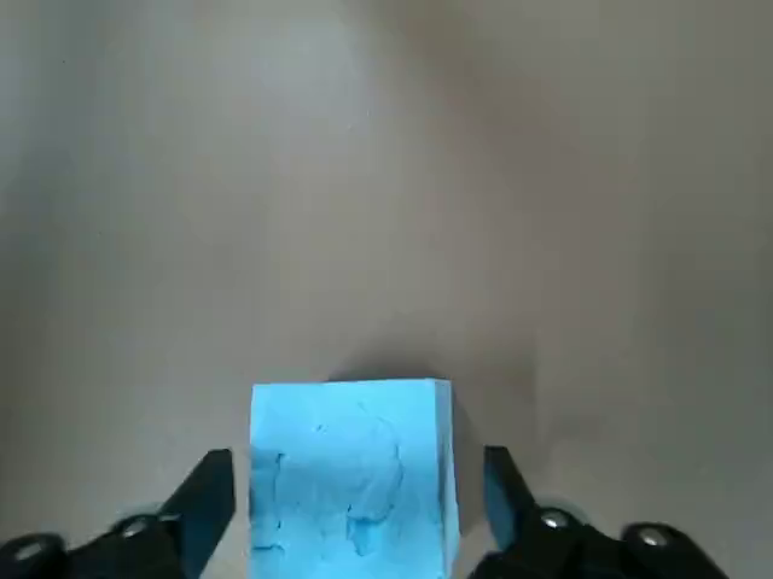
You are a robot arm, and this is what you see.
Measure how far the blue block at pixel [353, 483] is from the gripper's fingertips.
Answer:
2.5 centimetres
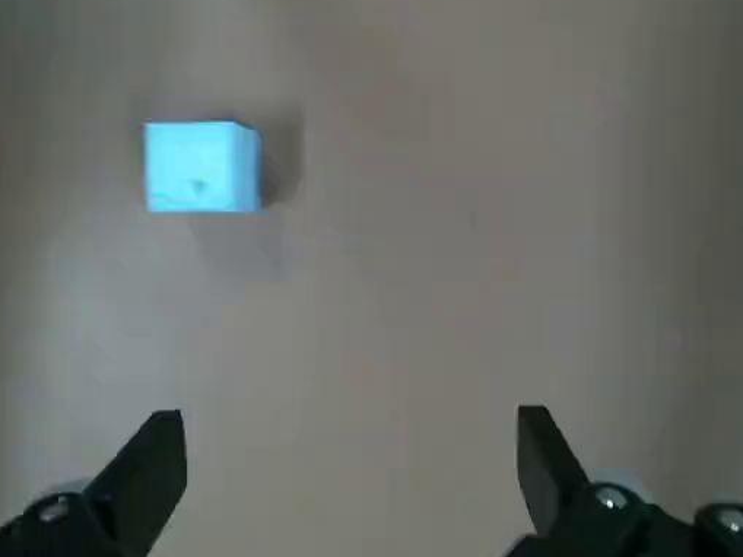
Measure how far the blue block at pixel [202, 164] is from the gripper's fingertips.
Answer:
26.3 centimetres
